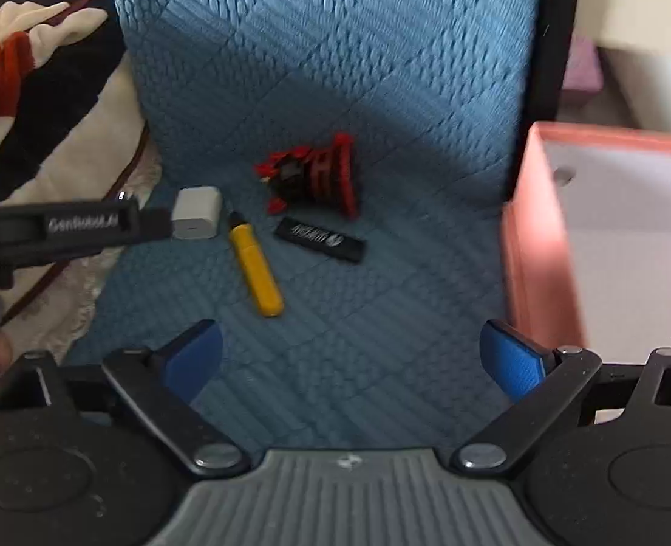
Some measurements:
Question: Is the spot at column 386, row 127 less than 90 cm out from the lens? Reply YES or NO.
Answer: YES

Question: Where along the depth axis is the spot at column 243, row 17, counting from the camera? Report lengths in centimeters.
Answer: 32.0 cm or so.

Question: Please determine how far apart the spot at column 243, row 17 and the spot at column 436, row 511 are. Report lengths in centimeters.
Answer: 36.8 cm

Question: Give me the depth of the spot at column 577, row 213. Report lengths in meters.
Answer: It's about 0.347 m away.

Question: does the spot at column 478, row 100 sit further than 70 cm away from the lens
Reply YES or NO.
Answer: NO

